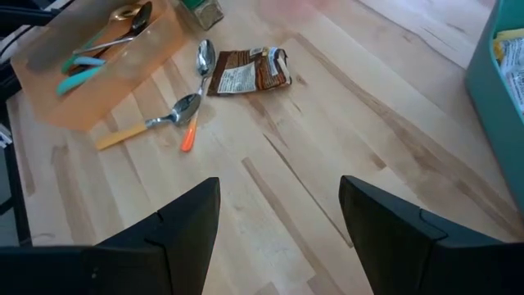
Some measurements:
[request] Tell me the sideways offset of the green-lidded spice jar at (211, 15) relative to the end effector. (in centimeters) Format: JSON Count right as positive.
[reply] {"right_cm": -9.0}
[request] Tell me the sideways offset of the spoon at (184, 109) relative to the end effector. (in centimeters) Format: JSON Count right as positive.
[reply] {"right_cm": -11.8}
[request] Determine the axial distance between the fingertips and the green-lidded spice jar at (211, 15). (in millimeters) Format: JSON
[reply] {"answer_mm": 372}
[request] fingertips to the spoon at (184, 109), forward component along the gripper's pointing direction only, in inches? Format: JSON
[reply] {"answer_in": 10.7}
